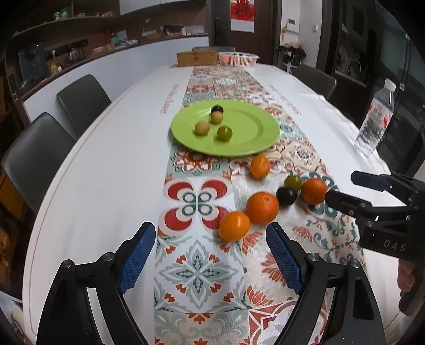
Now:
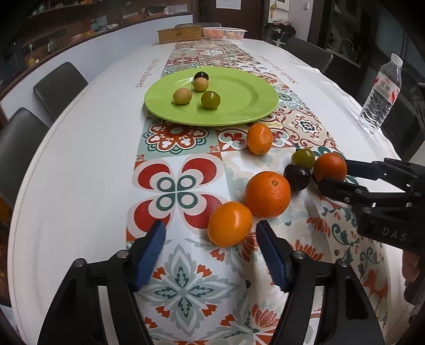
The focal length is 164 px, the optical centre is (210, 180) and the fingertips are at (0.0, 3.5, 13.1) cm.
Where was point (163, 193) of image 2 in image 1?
[187, 204]
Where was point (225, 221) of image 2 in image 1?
[230, 223]
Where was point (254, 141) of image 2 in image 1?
[255, 169]
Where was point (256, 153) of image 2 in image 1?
[257, 178]
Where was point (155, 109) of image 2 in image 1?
[180, 138]
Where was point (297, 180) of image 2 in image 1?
[286, 199]
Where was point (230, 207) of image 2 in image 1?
[235, 214]
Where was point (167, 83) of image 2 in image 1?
[189, 113]
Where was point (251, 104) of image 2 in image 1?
[257, 137]
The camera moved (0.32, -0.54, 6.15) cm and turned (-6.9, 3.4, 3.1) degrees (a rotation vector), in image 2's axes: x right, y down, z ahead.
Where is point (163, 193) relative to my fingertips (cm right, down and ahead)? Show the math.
Same point in image 1: (187, 204)
Lens distortion: too large to triangulate
Estimated depth ~ 15.4 cm
Right of the camera ~ -4.6 cm
Down from the camera ~ 1.3 cm
From the fingertips = (right, down, depth) - fingertips = (-4.6, 1.3, 15.4) - (0.0, 3.5, 13.1) = (-4.6, -2.2, 2.3) cm
If I closed now, would that point be between the fingertips? no
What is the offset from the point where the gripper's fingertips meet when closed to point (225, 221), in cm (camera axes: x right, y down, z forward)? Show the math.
Same point in image 1: (230, 223)
Lens distortion: too large to triangulate
Estimated depth ~ 11.3 cm
Right of the camera = (x - centre x) * depth / focal length = (225 - 210) * 11.3 / 164 = 1.0 cm
Down from the camera = (y - centre y) * depth / focal length = (221 - 180) * 11.3 / 164 = 2.8 cm
From the fingertips = (right, down, depth) - fingertips = (1.0, 2.8, 11.3) - (0.0, 3.5, 13.1) = (1.0, -0.7, -1.8) cm
If I closed now, would that point be between the fingertips? maybe
